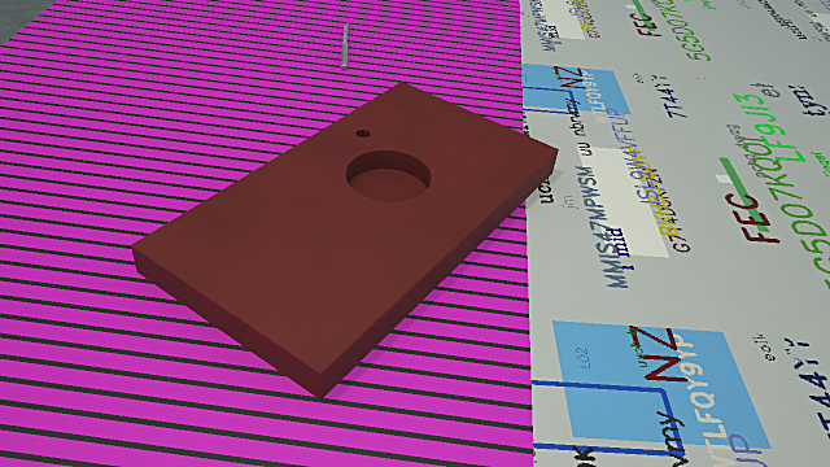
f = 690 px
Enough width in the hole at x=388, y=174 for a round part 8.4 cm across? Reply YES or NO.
NO.

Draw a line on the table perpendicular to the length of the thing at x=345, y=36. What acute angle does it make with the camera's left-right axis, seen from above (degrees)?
7°.

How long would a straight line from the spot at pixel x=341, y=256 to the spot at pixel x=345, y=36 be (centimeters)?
24.3 cm.

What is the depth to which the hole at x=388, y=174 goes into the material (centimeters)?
1.2 cm.

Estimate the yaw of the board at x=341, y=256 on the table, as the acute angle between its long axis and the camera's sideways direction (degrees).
54°.

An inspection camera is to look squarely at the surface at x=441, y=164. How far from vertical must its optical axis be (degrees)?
0°.

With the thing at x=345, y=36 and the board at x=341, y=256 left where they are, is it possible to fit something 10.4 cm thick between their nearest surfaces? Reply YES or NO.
NO.

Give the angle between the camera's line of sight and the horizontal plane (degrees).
41°.

